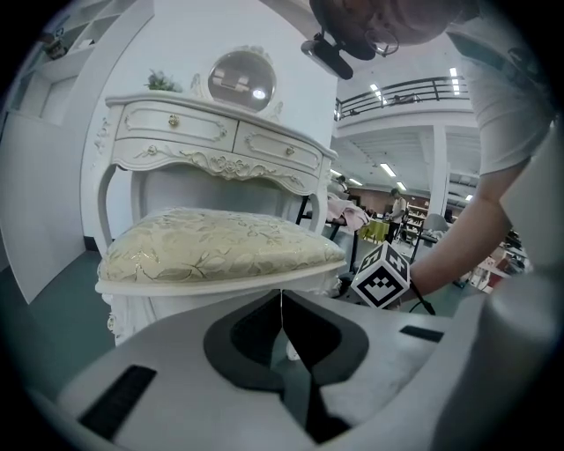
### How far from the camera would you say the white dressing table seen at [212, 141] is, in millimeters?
357

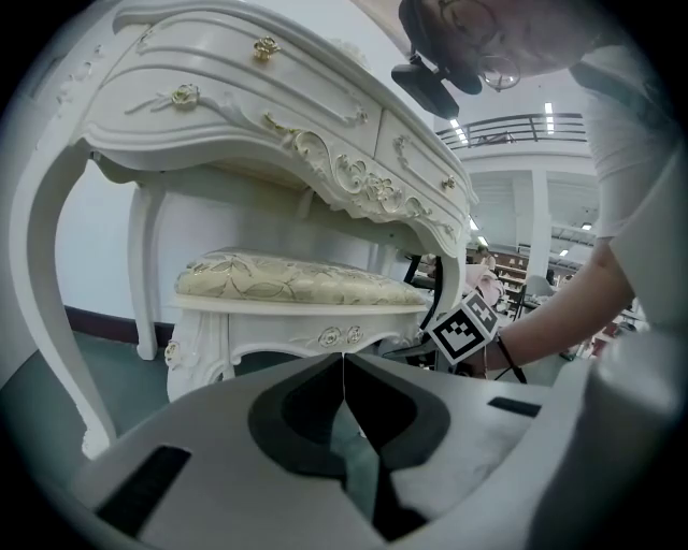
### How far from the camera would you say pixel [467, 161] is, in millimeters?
2193

